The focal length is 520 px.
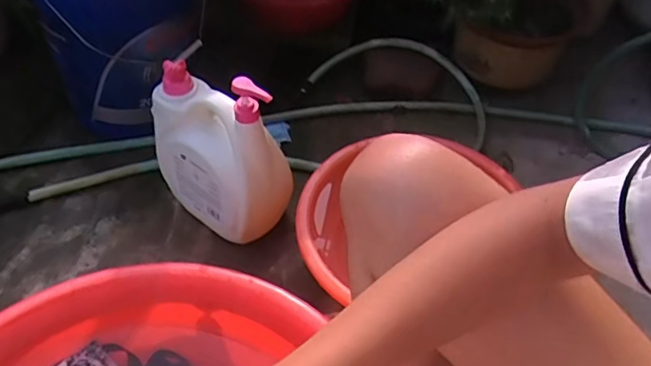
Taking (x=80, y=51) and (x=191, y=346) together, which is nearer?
(x=191, y=346)

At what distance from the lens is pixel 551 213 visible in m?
0.304

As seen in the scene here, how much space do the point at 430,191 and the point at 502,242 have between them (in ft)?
0.217

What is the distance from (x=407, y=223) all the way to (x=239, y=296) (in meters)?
0.340

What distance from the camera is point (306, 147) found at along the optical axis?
1.100m

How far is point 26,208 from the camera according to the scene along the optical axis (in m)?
0.931

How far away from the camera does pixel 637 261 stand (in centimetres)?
26.8

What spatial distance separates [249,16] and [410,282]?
3.454ft

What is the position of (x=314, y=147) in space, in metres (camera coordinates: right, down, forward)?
(-0.023, -0.076, 1.099)

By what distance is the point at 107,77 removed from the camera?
0.956 meters

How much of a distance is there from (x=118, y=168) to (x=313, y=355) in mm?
824

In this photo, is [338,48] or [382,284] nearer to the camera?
[382,284]

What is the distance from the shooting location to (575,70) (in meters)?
1.012

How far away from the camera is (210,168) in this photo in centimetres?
81.1

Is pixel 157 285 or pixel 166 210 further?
pixel 166 210

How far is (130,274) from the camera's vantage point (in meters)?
0.643

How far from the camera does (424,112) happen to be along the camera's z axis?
1.064 metres

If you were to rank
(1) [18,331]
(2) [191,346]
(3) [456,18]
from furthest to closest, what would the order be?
(3) [456,18]
(2) [191,346]
(1) [18,331]

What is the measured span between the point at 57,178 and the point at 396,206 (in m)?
0.888

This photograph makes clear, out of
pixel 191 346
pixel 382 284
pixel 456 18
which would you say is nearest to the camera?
pixel 382 284

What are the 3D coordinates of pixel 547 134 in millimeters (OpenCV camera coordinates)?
(444, -97, 1034)

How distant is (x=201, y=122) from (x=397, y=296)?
22.88 inches

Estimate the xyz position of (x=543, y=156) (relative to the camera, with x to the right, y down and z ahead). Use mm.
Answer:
(412, -49, 980)
